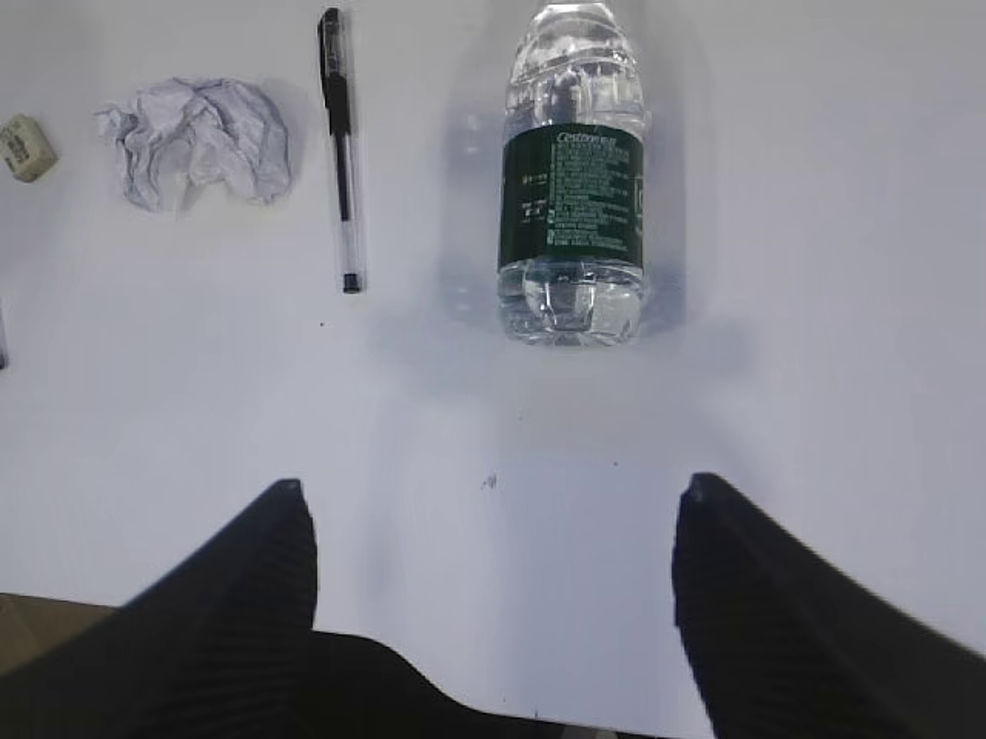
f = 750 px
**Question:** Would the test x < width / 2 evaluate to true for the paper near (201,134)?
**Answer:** Yes

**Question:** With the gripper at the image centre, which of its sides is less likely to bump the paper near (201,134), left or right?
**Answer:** Right

